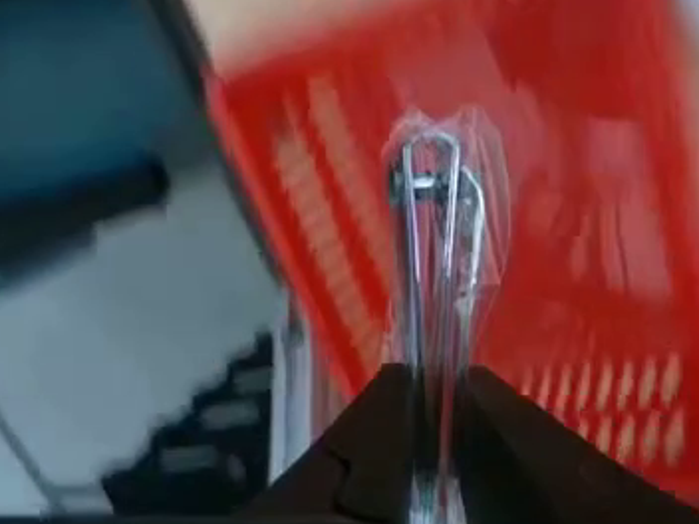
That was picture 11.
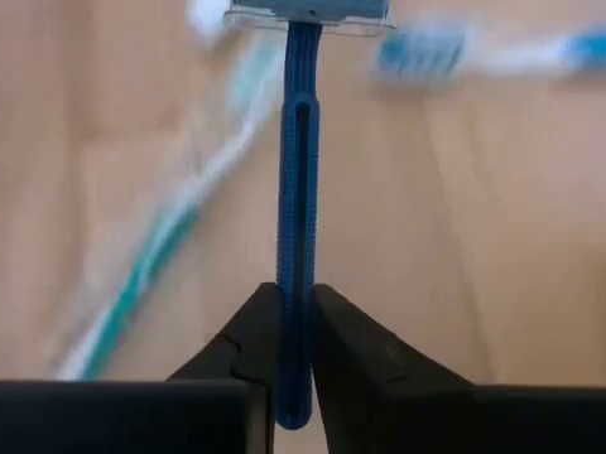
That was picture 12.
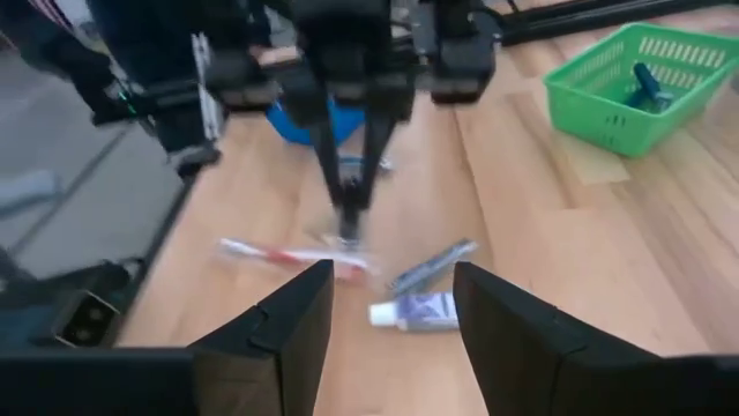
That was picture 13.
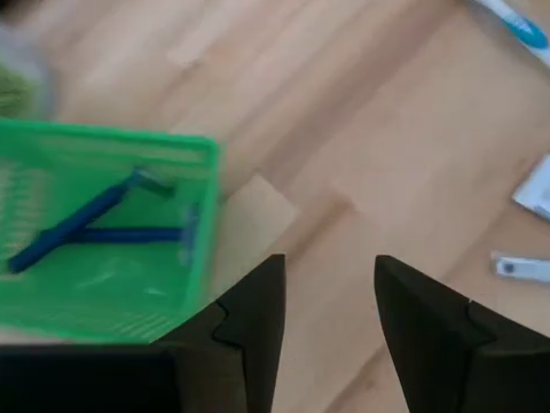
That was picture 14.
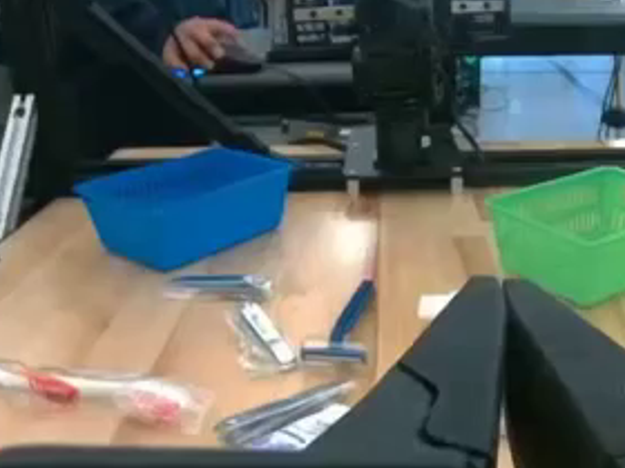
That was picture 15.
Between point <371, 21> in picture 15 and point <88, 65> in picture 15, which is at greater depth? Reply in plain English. The more distant is point <88, 65> in picture 15.
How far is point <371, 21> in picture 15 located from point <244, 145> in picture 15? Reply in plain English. Estimated: 9.7 in.
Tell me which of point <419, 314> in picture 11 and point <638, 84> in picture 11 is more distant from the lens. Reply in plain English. I think point <638, 84> in picture 11.
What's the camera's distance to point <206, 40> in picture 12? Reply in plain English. About 6.6 in from the camera.
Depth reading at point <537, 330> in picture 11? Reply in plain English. I'd estimate 8.6 in.
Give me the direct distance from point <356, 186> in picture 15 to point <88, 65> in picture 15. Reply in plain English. It comes to 12.6 in.
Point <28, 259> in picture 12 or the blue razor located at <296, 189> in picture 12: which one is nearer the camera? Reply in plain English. Closer: the blue razor located at <296, 189> in picture 12
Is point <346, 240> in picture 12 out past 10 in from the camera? no
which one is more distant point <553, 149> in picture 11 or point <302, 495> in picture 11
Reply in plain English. The more distant is point <553, 149> in picture 11.
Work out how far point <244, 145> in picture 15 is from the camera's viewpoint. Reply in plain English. It's about 30.1 in away.
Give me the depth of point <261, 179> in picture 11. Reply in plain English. 7.2 in or so.
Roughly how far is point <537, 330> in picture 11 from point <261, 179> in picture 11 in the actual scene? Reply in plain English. roughly 4.2 in
